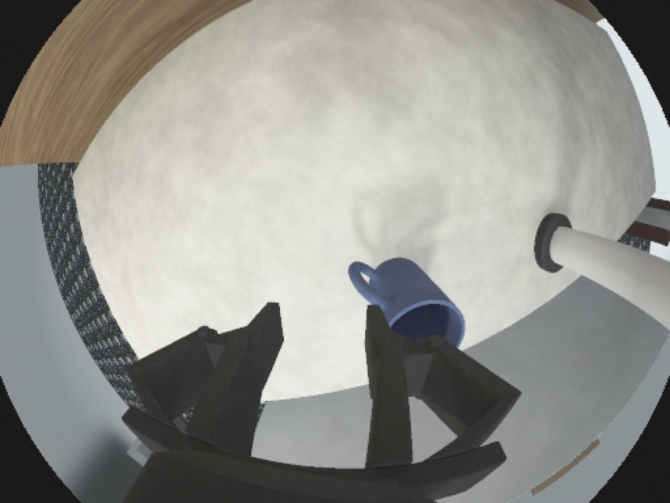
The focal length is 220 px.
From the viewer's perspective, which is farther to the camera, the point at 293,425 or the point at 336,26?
the point at 293,425

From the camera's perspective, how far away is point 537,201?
214 millimetres

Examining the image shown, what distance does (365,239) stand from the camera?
0.243 metres

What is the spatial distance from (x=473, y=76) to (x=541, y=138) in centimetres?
13.5

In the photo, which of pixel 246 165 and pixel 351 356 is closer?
pixel 246 165

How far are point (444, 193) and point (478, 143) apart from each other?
8.2cm

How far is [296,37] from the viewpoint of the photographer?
0.604ft

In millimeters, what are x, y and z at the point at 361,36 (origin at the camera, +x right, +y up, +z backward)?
(33, 265, -180)

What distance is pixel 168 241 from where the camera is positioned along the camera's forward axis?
25.9 centimetres

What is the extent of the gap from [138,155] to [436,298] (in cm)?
43.3

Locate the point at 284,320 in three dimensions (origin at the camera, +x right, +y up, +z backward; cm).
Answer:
(-6.5, -8.9, -27.4)

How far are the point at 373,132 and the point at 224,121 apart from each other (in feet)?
0.591

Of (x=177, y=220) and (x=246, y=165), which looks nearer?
(x=246, y=165)

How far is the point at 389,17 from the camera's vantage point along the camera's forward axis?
0.551ft

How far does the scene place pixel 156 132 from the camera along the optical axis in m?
0.220

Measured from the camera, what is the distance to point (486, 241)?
234 mm

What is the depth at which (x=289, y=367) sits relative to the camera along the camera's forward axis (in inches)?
11.61

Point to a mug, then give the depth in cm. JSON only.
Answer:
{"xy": [408, 296], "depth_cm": 15.4}
